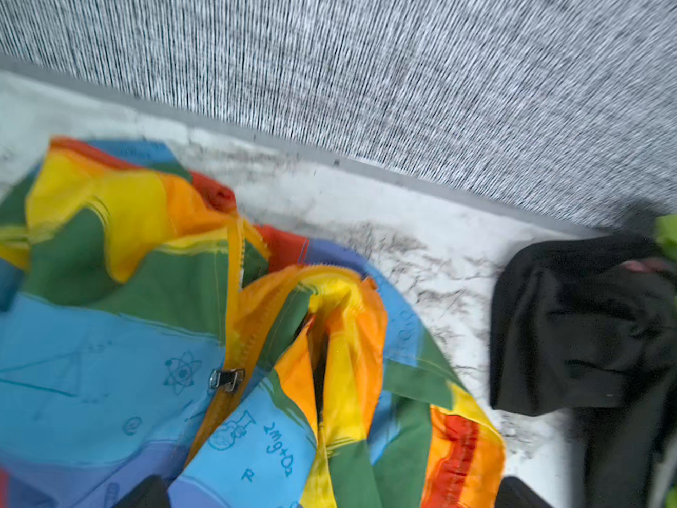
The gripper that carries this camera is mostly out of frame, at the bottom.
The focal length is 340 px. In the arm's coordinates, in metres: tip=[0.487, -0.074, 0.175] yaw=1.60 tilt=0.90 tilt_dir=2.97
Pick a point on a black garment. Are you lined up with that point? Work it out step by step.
Black garment: pixel (589, 332)
Going straight down, the gripper lands at: (284, 478)
Offset right in the picture ≈ 0.246 m
Offset up in the picture ≈ 0.093 m
Picture right, in the arm's axes = (cos(yaw), sin(yaw)) = (cos(1.60), sin(1.60)) = (-0.029, 1.000)
Picture up, in the arm's axes = (-sin(yaw), cos(yaw)) = (-1.000, -0.029)
Move = offset right × picture right + offset up × picture up = 0.246 × (-0.029, 1.000) + 0.093 × (-1.000, -0.029) = (-0.100, 0.243) m
Target = tip + move = (0.487, -0.074) + (-0.100, 0.243) = (0.387, 0.169) m
Distance to move = √((-0.100)² + 0.243²) = 0.263 m
Lined up (within 0.02 m)? 0.263 ≥ 0.02, so no
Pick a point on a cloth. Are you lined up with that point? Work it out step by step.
Cloth: pixel (120, 291)
Going straight down, the gripper lands at: (284, 478)
Offset right in the picture ≈ -0.078 m
Offset up in the picture ≈ 0.070 m
Picture right, in the arm's axes = (cos(yaw), sin(yaw)) = (cos(1.60), sin(1.60)) = (-0.029, 1.000)
Picture up, in the arm's axes = (-sin(yaw), cos(yaw)) = (-1.000, -0.029)
Move = offset right × picture right + offset up × picture up = -0.078 × (-0.029, 1.000) + 0.070 × (-1.000, -0.029) = (-0.068, -0.080) m
Target = tip + move = (0.487, -0.074) + (-0.068, -0.080) = (0.419, -0.154) m
Distance to move = √((-0.068)² + (-0.080)²) = 0.105 m
Lined up (within 0.02 m)? 0.105 ≥ 0.02, so no
